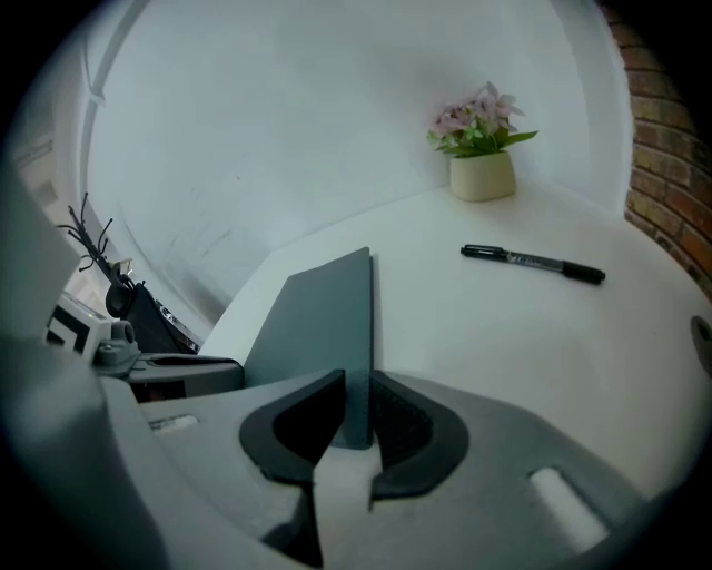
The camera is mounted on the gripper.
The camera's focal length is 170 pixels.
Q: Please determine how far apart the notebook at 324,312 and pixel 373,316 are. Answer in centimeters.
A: 5.3 centimeters
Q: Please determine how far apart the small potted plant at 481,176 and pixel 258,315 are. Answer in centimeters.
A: 45.6 centimeters
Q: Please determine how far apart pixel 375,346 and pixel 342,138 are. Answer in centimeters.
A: 45.0 centimeters
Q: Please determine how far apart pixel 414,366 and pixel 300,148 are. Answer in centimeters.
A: 50.5 centimeters
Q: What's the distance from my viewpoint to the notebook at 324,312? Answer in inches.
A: 6.8 inches
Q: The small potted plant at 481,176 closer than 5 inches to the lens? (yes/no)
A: no
